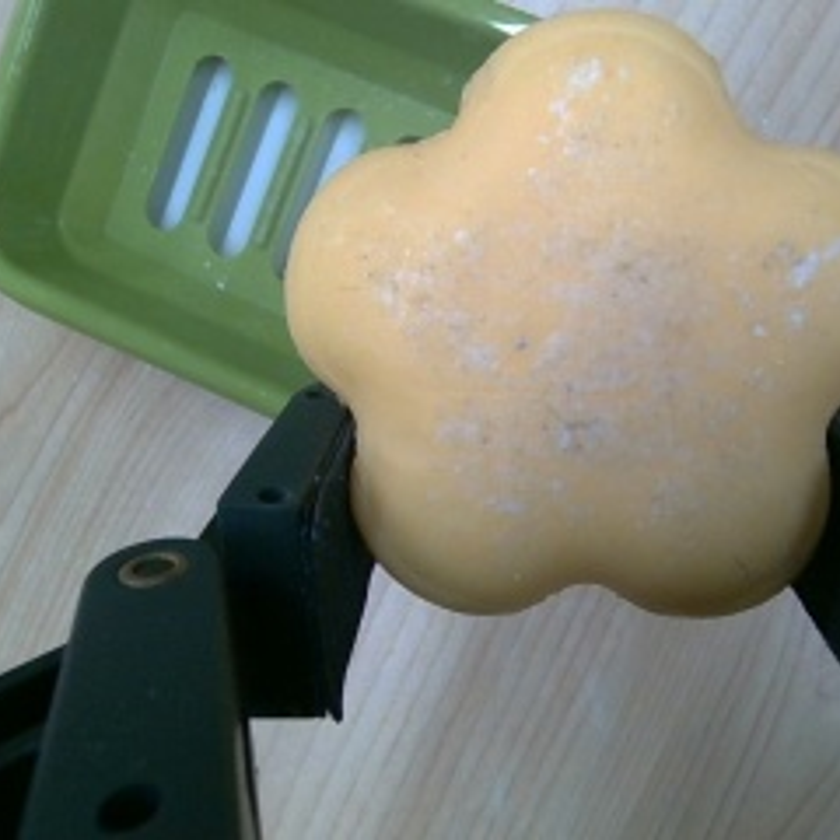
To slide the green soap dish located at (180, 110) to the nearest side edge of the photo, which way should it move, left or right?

Left

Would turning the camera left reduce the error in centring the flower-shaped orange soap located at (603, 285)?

No

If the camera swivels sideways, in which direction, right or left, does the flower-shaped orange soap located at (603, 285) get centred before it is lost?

Right

